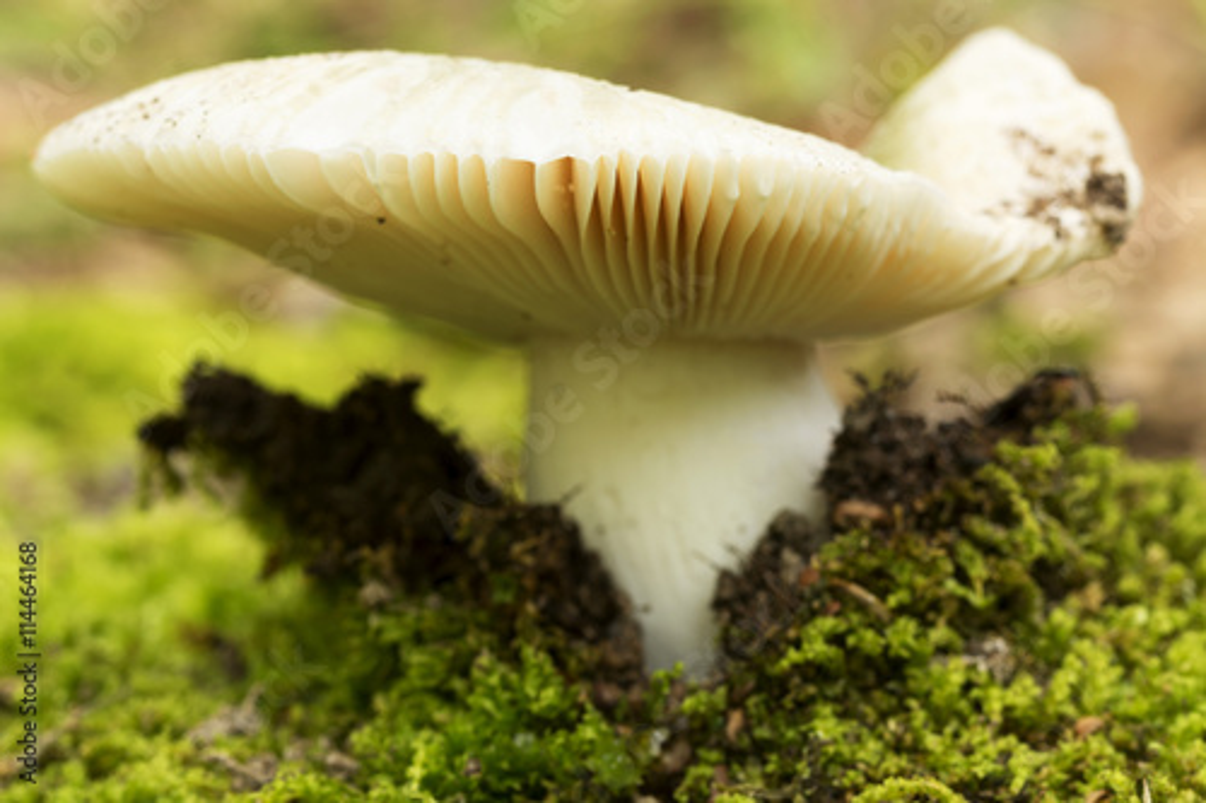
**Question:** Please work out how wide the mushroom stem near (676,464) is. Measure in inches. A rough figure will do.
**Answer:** 1 in

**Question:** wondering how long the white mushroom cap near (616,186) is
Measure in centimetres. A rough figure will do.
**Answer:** 8 cm

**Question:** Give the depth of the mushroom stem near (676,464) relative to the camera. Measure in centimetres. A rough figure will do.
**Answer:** 13 cm

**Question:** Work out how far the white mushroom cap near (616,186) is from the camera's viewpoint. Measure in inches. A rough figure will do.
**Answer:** 4 in

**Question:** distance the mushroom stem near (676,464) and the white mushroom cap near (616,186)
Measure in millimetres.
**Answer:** 32 mm

